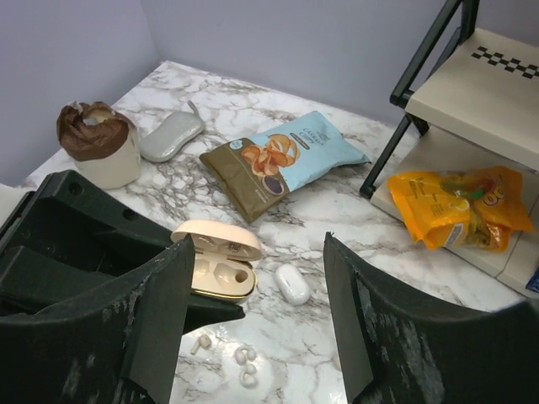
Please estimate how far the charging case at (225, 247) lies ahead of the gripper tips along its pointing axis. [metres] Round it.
approx. 0.03 metres
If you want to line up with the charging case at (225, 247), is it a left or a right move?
left
